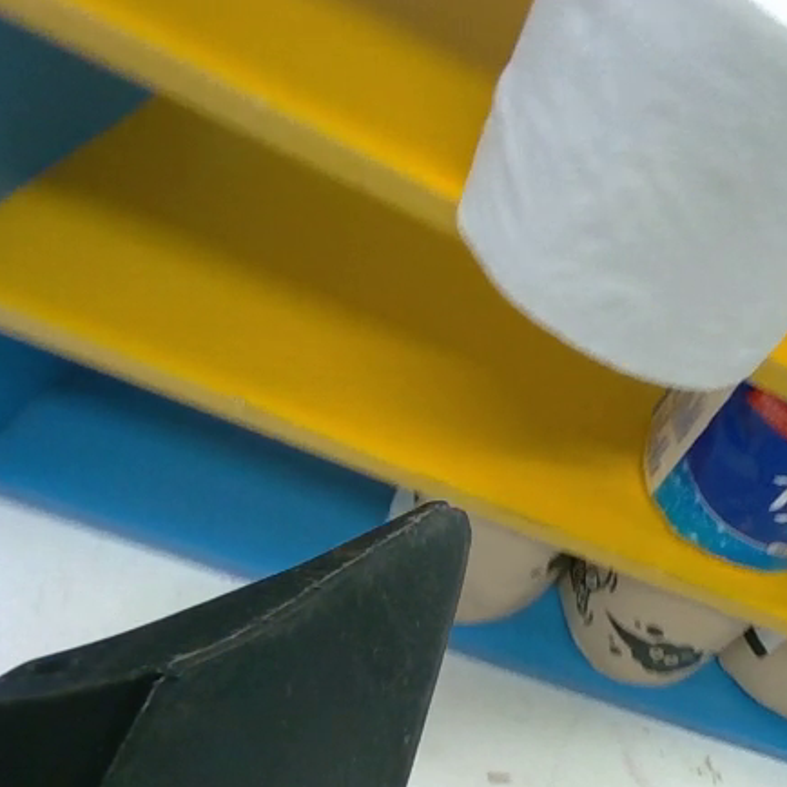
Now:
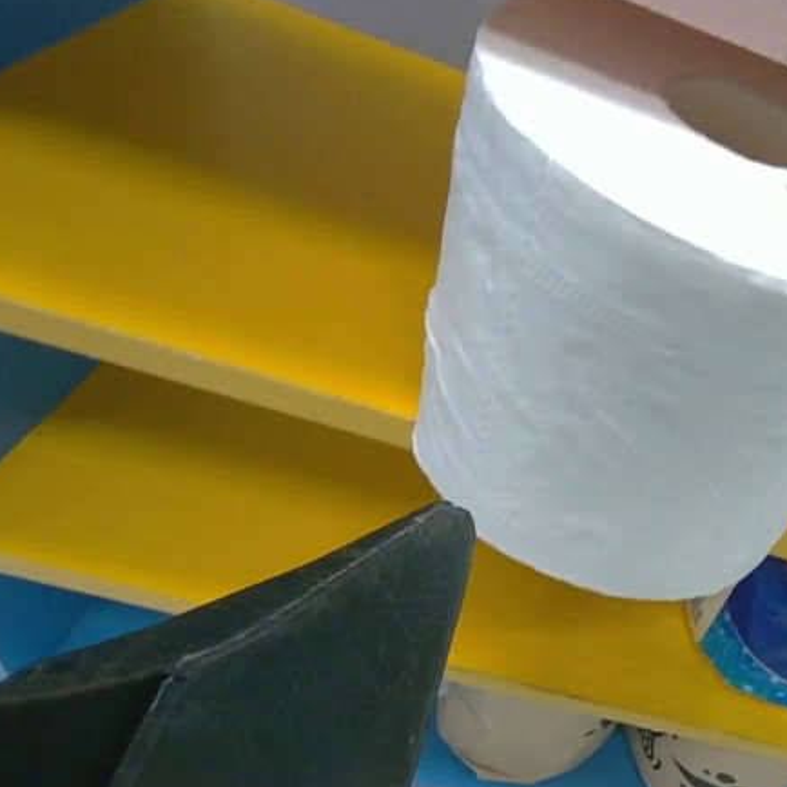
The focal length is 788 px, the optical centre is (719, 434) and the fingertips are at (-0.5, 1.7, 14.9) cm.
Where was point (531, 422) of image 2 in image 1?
[596, 182]
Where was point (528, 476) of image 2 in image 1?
[580, 237]
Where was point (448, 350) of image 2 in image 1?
[522, 116]
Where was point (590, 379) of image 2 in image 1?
[664, 141]
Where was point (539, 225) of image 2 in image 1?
out of view
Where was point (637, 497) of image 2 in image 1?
[674, 268]
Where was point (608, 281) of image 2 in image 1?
[700, 48]
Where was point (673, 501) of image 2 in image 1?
[704, 277]
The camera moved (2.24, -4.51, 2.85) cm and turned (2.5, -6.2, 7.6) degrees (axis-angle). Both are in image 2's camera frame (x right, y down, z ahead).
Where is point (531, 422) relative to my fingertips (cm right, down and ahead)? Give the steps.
Match in image 1: (596, 182)
Lens distortion: small
With the camera's turn undone = (596, 182) rotated by (-2.5, 6.2, -7.6) degrees = (654, 235)
Shift in y = 235 - 422 = -187 px
Pixels from centre = 235 - 434 = -199 px
Depth = (focal length * move down - pixels from centre * move ahead) / shift = (788 * (-4.51) - (-199) * 2.85) / (-187) = (-3553.88 - (-567.15)) / (-187) = -2986.73 / (-187) = 16.0 cm
Right of the camera = (x - centre x) * depth / focal length = (531 - 719) * 16.0 / 788 = -3.8 cm
Down from the camera = (y - centre y) * depth / focal length = (422 - 434) * 16.0 / 788 = -0.2 cm
From the fingertips = (right, down, depth) - fingertips = (-3.8, -0.2, 16.0) - (-0.5, 1.7, 14.9) = (-3.3, -1.9, 1.1) cm
Would closing now pinch that exact spot? no
